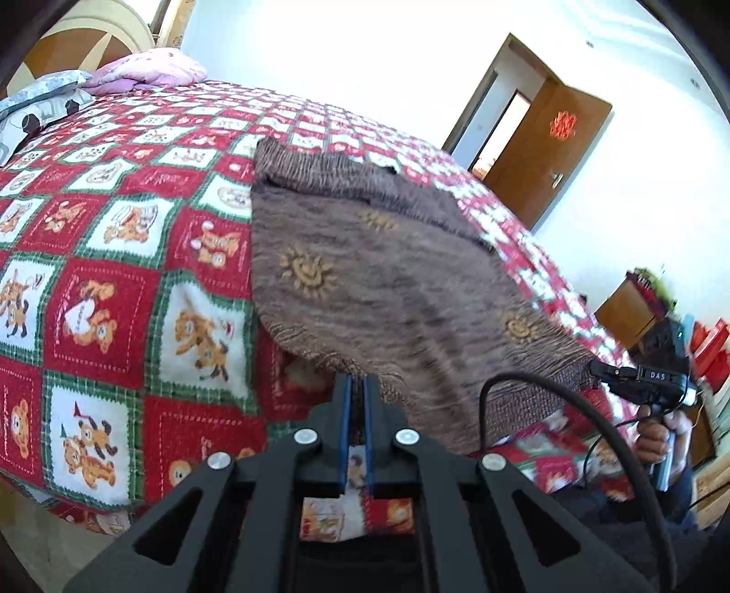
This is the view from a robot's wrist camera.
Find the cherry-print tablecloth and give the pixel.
not in frame
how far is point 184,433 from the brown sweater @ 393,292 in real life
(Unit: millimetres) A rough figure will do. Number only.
219
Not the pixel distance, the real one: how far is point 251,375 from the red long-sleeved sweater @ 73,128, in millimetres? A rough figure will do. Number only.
no red long-sleeved sweater in this image
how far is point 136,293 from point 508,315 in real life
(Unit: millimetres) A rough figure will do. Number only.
417
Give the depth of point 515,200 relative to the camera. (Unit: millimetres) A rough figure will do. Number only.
2320
